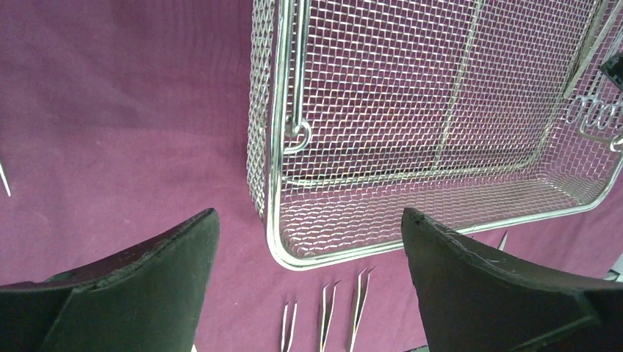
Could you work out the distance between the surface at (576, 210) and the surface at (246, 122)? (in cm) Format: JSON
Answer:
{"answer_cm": 30.8}
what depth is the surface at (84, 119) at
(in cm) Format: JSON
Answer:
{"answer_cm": 15.8}
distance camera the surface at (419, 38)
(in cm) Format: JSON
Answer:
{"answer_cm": 22.3}
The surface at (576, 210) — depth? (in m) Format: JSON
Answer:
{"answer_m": 0.290}
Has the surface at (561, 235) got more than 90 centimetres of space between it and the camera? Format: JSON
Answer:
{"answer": false}
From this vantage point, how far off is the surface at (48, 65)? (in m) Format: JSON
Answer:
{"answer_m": 0.144}
